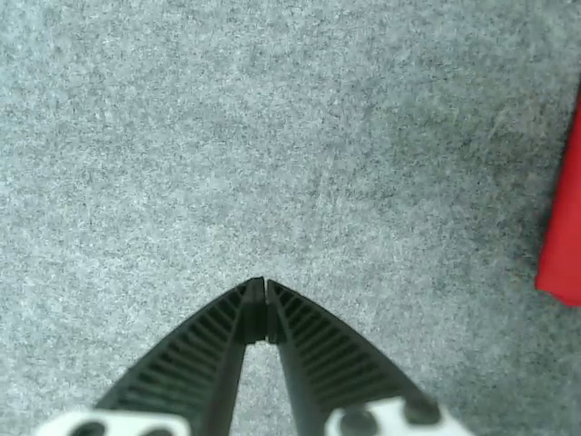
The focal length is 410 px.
In camera coordinates, the red shirt at (x=565, y=227) has a depth of 22.5 cm.
The depth of point (x=54, y=250) is 27.0 cm.
From where the picture was taken, point (x=214, y=126) is about 25.2 cm away.
Point (x=173, y=193) lies at roughly 25.9 cm from the camera.
The estimated depth of point (x=20, y=380) from the camera is 28.2 cm.
Taking depth into account, the red shirt at (x=565, y=227) and point (x=173, y=193) are 22.8 cm apart.
